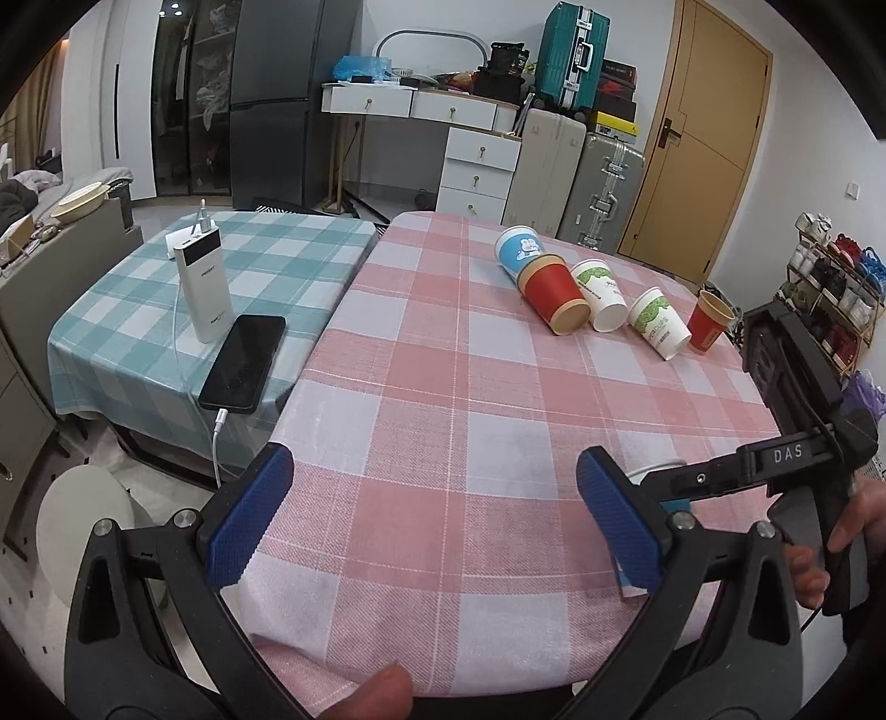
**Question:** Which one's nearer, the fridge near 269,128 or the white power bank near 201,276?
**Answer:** white power bank

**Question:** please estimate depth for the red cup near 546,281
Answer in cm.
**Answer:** 39

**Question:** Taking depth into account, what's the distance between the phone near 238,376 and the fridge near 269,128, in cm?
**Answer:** 171

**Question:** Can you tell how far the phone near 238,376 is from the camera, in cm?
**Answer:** 37

